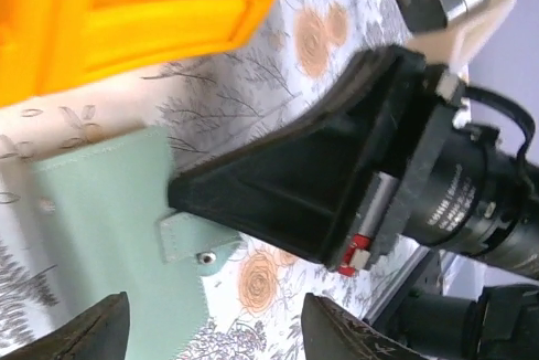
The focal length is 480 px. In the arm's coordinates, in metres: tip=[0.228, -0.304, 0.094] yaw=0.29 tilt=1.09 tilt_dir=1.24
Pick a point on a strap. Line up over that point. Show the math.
Strap: pixel (194, 236)
Going straight down, the gripper lands at: (97, 285)
Error right in the picture ≈ 0.055 m
Error up in the picture ≈ 0.018 m
Picture right, in the arm's axes = (cos(yaw), sin(yaw)) = (cos(0.29), sin(0.29)) = (0.958, 0.286)
Picture up, in the arm's axes = (-sin(yaw), cos(yaw)) = (-0.286, 0.958)
Move = error right × picture right + error up × picture up = 0.055 × (0.958, 0.286) + 0.018 × (-0.286, 0.958) = (0.048, 0.033) m
Target = tip + move = (0.228, -0.304) + (0.048, 0.033) = (0.276, -0.271) m
Distance to move = √(0.048² + 0.033²) = 0.058 m
Lined up already (within 0.02 m)? 0.058 ≥ 0.02, so no
